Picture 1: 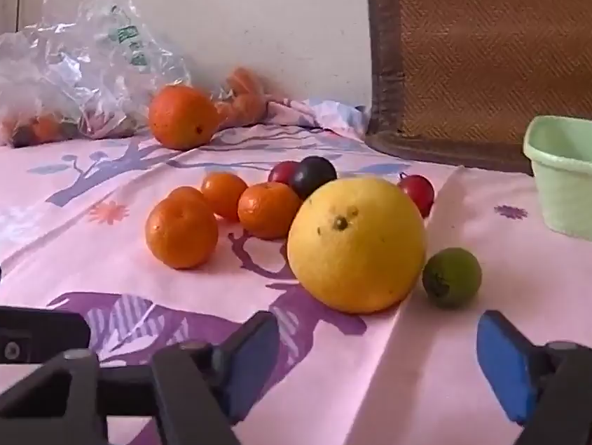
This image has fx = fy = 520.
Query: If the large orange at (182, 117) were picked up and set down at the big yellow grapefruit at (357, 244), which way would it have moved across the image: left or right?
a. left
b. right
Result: b
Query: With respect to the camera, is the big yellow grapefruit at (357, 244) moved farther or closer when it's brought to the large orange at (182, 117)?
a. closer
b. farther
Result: b
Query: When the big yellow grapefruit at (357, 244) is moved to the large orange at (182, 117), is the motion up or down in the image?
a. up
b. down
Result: a
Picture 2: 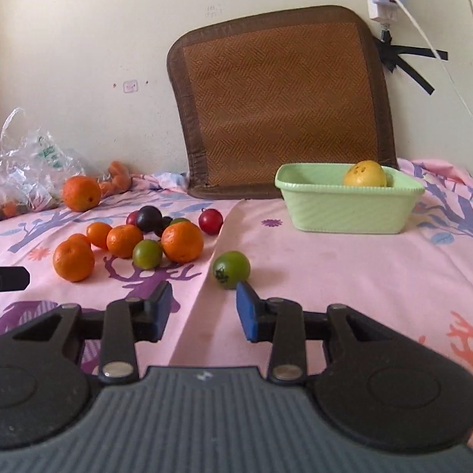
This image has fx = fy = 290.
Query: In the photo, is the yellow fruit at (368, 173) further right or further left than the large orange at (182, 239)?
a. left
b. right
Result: b
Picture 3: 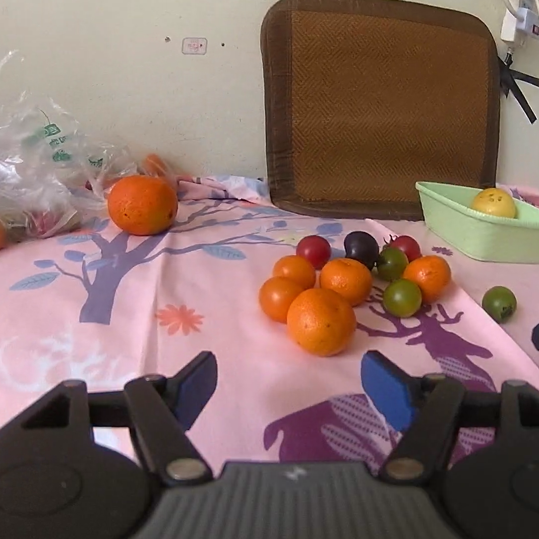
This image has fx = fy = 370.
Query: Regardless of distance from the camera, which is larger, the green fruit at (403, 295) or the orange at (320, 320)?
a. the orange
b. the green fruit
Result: a
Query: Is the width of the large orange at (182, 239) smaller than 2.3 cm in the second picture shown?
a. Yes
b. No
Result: b
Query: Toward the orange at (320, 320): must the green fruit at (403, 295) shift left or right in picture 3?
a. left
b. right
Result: a
